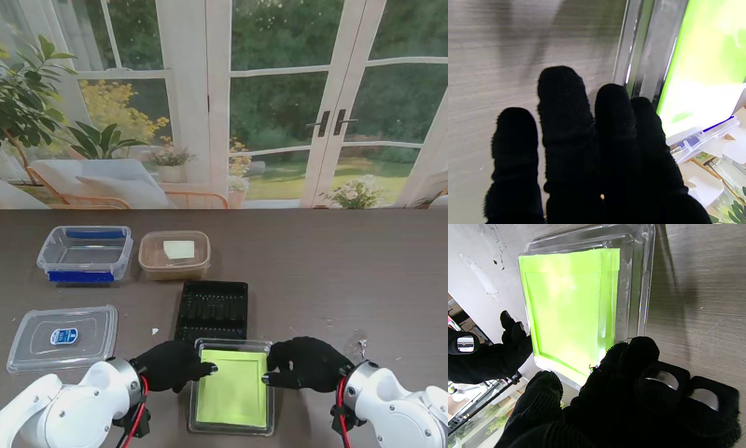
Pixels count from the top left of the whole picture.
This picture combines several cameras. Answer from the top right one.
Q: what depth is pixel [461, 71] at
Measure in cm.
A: That's 13.1 centimetres.
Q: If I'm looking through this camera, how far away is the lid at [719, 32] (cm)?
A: Roughly 13.8 centimetres.
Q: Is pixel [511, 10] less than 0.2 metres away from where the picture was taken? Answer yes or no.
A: yes
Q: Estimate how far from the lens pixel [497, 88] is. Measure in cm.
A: It's 15.5 centimetres away.
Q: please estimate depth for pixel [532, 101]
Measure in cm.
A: Roughly 18.4 centimetres.
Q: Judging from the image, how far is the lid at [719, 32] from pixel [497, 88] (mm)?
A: Around 144 millimetres.
